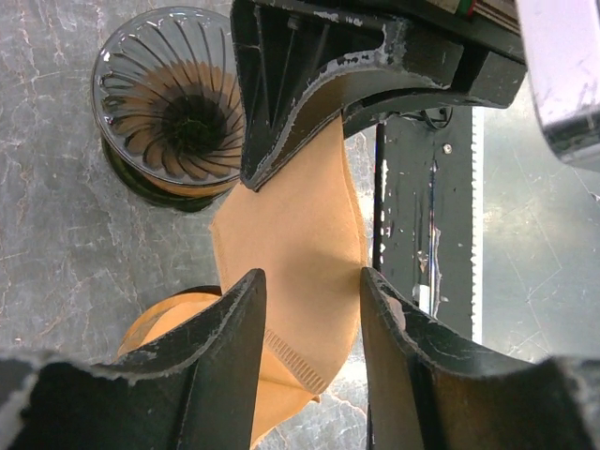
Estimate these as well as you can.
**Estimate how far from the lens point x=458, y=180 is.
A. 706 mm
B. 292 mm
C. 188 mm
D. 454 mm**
D. 454 mm

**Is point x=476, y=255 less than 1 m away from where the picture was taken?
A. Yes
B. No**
A. Yes

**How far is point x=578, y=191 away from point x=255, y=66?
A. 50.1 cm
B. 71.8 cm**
A. 50.1 cm

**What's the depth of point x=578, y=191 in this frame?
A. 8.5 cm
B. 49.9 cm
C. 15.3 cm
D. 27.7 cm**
B. 49.9 cm

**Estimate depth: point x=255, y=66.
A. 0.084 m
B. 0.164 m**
B. 0.164 m

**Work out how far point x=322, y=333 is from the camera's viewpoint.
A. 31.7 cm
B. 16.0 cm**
B. 16.0 cm

